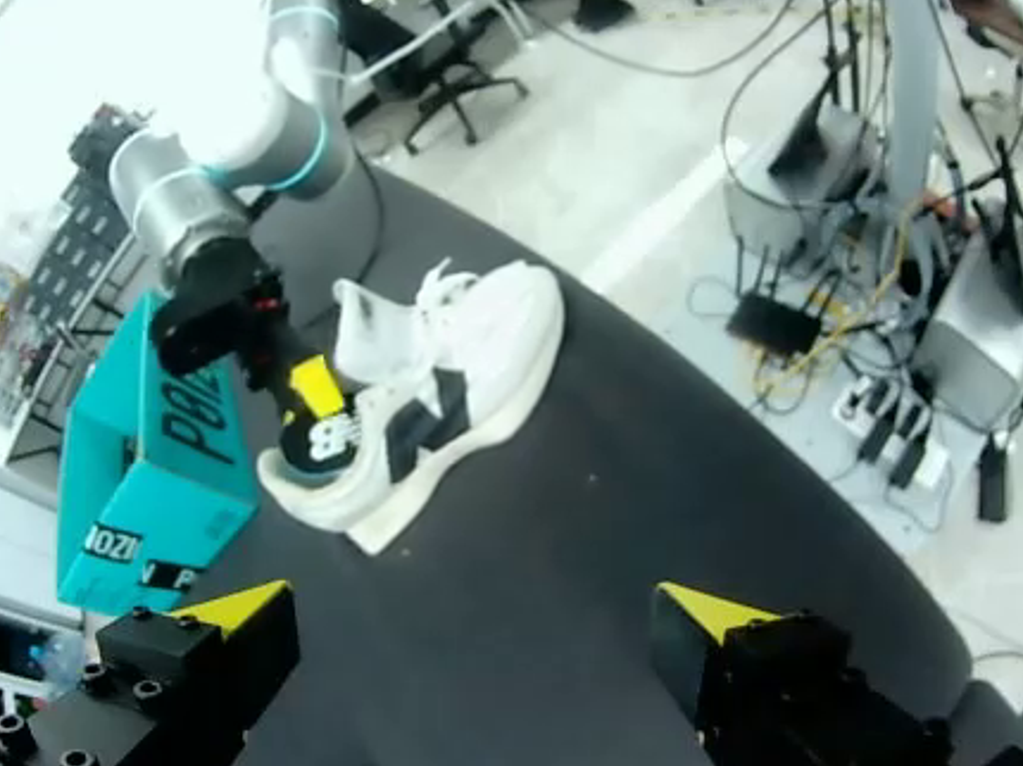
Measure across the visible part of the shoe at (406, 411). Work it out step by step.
True size ≈ 24.3 cm
Endpoints: (351, 537), (468, 274)
Apparent size = √((468 - 351)² + (537 - 274)²) = 288 px
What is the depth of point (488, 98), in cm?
223.2
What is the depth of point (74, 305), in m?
2.188
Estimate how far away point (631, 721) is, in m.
0.264
